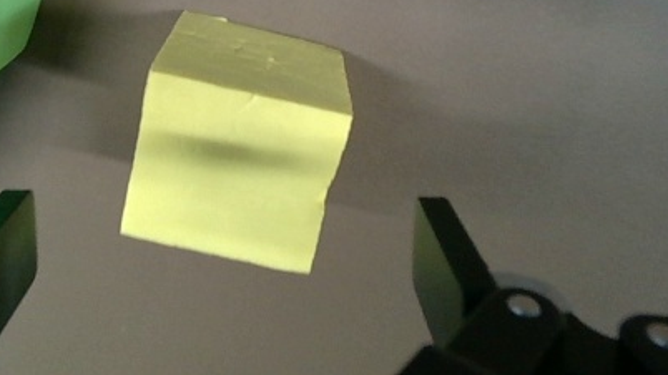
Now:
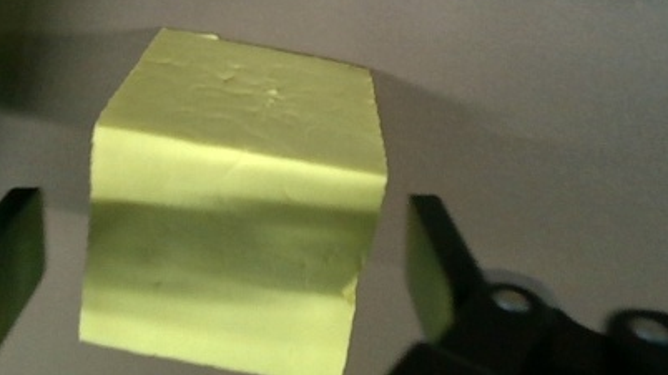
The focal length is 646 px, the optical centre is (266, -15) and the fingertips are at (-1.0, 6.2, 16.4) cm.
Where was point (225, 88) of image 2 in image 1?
[236, 55]
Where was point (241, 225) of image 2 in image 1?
[247, 148]
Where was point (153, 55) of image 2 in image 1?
[181, 29]
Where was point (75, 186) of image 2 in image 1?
[103, 133]
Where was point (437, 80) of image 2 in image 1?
[391, 61]
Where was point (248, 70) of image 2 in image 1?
[251, 44]
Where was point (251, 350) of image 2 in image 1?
[246, 244]
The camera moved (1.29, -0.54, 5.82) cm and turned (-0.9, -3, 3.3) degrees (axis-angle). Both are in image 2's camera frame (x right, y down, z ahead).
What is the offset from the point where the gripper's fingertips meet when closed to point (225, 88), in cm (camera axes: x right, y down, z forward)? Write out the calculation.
Same point in image 1: (236, 55)
Lens distortion: small
Without the rotation = (236, 55) rotated by (0.9, 3, -3.3) degrees = (274, 45)
Parallax in x = 274 - 225 = 49 px
Pixels from centre = 274 - 266 = 8 px
Depth = (focal length * move right - pixels from centre * move ahead) / parallax = (646 * 1.29 - 8 * 5.82) / 49 = (833.34 - 46.56) / 49 = 786.78 / 49 = 16.1 cm
Right of the camera = (x - centre x) * depth / focal length = (225 - 266) * 16.1 / 646 = -1.0 cm
Down from the camera = (y - centre y) * depth / focal length = (88 - (-15)) * 16.1 / 646 = 2.6 cm
From the fingertips = (right, down, depth) - fingertips = (-1.0, 2.6, 16.1) - (-1.0, 6.2, 16.4) = (0.0, -3.6, -0.3) cm
Between the fingers? no
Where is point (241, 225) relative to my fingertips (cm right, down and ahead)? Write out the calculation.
Same point in image 1: (247, 148)
Lens distortion: small
Without the rotation = (247, 148) rotated by (0.9, 3, -3.3) degrees = (290, 137)
Parallax in y = 137 - 225 = -88 px
Pixels from centre = 137 - (-15) = 152 px
Depth = (focal length * move down - pixels from centre * move ahead) / parallax = (646 * (-0.54) - 152 * 5.82) / (-88) = (-348.84 - 884.64) / (-88) = -1233.48 / (-88) = 14.0 cm
Right of the camera = (x - centre x) * depth / focal length = (241 - 266) * 14.0 / 646 = -0.5 cm
Down from the camera = (y - centre y) * depth / focal length = (225 - (-15)) * 14.0 / 646 = 5.2 cm
From the fingertips = (right, down, depth) - fingertips = (-0.5, 5.2, 14.0) - (-1.0, 6.2, 16.4) = (0.5, -1.0, -2.4) cm
Between the fingers? maybe
